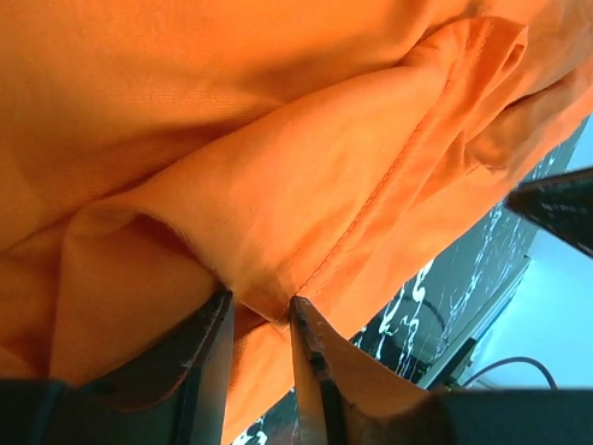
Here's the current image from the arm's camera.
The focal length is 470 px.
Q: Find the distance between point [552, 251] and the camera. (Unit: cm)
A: Approximately 73.4 centimeters.
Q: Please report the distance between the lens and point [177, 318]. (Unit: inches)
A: Approximately 4.7 inches.
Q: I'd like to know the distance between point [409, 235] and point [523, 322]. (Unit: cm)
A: Approximately 68.0 centimeters.
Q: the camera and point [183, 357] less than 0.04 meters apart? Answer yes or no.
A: No.
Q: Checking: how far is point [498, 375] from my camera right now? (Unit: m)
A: Approximately 0.832 meters.
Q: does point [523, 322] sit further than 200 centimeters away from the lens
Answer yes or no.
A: No.
